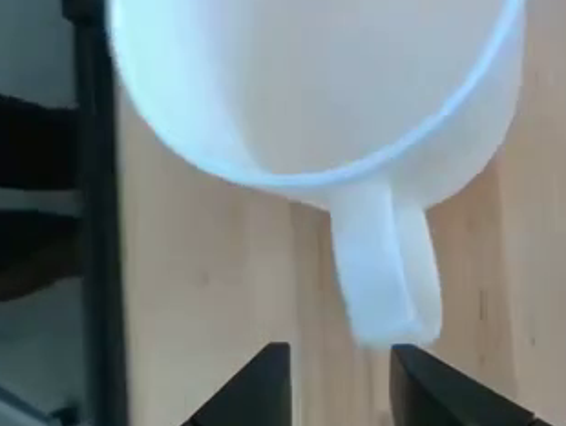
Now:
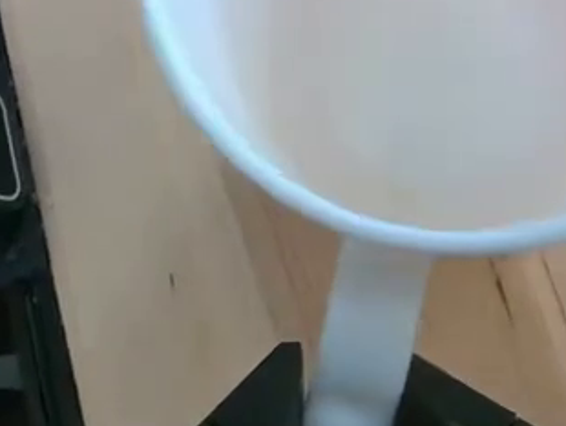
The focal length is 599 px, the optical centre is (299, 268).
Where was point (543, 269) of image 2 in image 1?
hidden
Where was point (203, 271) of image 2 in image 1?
hidden
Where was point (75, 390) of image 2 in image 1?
[114, 109]
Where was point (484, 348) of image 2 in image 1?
hidden
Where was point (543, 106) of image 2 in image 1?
out of view
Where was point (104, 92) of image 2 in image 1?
out of view
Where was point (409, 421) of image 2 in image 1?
on the gripper
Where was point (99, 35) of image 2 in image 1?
out of view
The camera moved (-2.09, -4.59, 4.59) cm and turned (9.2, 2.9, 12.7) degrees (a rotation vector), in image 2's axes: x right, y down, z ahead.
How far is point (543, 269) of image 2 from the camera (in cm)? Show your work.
Same point in image 1: hidden, so can't triangulate
Depth by eye ~ 15.3 cm
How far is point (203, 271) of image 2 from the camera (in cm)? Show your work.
Same point in image 1: hidden, so can't triangulate
Depth by eye ~ 18.4 cm
